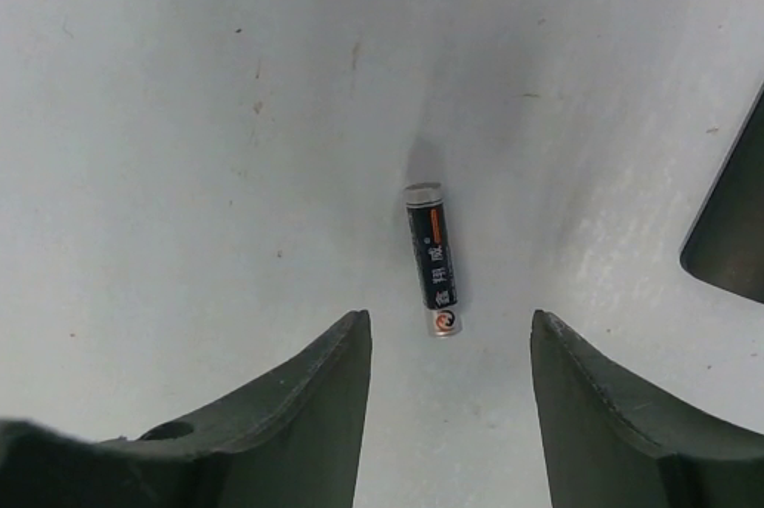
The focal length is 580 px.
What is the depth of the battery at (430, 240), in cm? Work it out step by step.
Physical span ≈ 4.4 cm
Opposite edges: (422, 184), (444, 336)
Span in pixels = √((444 − 422)² + (336 − 184)²) = 154 px
Depth = focal length × physical span / span in pixels = 580 × 4.4 / 154 = 16.6 cm
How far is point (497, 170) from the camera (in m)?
0.159
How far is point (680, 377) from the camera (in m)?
0.177
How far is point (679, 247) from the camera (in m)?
0.164
